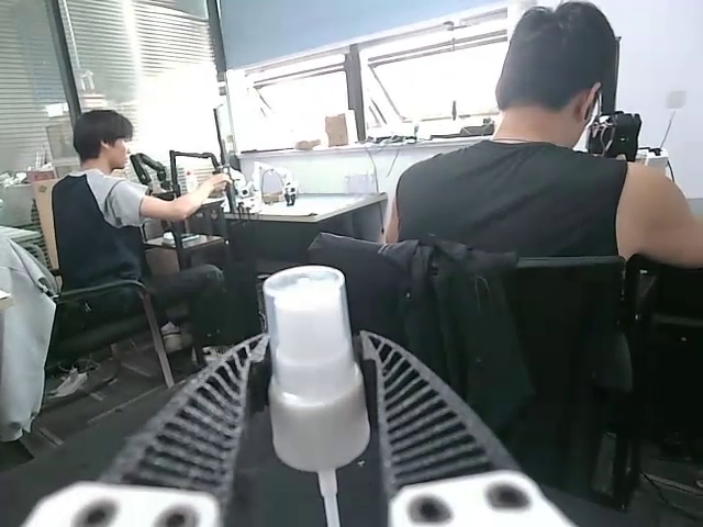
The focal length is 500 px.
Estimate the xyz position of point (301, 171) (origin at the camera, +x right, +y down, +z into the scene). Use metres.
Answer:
(-0.248, -0.490, 2.852)

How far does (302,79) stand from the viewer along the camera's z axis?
2.834 m

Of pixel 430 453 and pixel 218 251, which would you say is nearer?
pixel 430 453

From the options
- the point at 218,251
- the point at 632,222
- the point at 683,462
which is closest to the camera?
the point at 632,222

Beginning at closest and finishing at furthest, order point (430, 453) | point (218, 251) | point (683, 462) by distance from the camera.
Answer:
1. point (430, 453)
2. point (683, 462)
3. point (218, 251)

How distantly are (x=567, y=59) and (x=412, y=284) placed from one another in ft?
1.311

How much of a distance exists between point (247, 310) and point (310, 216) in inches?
20.87

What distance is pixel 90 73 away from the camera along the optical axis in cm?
269.4

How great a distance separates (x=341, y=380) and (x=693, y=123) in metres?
2.124

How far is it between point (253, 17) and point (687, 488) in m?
2.963

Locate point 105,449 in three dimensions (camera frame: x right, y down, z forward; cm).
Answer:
(-28.0, 22.6, 58.6)

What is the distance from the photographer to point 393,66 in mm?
2525

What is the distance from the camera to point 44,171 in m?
2.612

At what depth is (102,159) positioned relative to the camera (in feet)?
6.008

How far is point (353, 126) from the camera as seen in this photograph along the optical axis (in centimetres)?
264.9

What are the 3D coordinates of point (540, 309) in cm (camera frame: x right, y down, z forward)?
(28.1, 7.4, 71.5)

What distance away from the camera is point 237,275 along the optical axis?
7.178ft

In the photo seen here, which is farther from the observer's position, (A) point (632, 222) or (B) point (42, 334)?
(B) point (42, 334)

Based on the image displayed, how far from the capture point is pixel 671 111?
1.799m

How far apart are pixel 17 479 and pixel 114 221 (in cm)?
138.2

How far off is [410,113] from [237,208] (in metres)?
0.997

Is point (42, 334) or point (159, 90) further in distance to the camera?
point (159, 90)

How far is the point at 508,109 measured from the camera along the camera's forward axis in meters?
0.803
